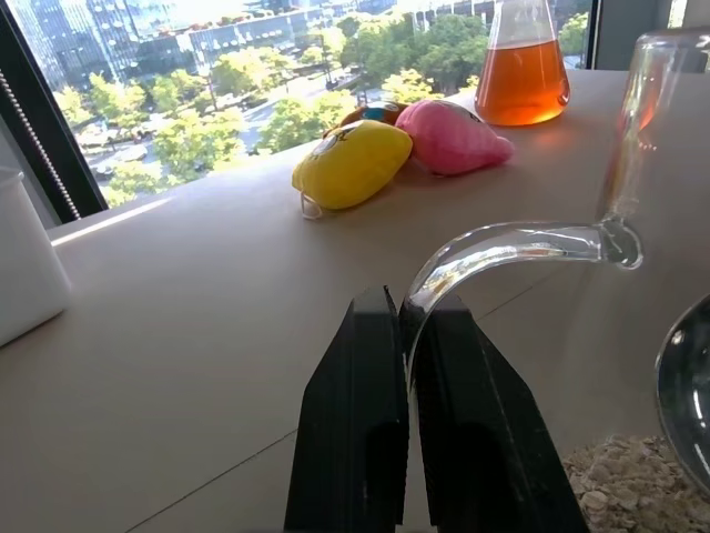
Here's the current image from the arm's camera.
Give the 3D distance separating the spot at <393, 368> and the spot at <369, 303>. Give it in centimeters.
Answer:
1.7 cm
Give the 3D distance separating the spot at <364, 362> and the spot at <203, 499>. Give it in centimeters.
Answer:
11.7 cm
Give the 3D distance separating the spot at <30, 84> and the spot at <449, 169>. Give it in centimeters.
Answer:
52.5 cm
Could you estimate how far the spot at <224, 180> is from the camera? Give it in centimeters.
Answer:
47.4 cm
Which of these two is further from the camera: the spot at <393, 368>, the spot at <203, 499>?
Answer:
The spot at <203, 499>
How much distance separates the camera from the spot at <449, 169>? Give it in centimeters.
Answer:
35.0 cm
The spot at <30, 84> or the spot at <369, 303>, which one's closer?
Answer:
The spot at <369, 303>
